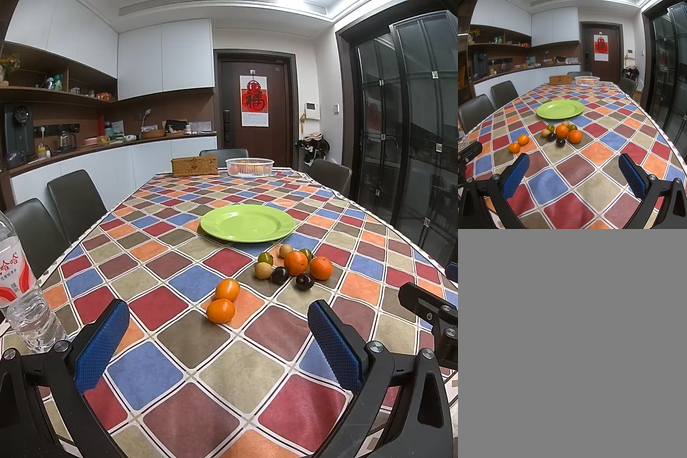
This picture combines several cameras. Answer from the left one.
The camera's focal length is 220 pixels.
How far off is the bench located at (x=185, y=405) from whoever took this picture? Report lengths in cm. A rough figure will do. 15 centimeters from the camera.
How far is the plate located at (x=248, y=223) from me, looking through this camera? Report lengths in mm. Maybe 529 millimeters.
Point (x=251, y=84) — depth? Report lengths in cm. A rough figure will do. Depth: 221 centimeters.
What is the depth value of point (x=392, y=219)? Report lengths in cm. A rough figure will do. Close to 135 centimeters.
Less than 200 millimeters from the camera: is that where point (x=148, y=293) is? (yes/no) no
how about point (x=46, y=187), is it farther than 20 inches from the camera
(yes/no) yes
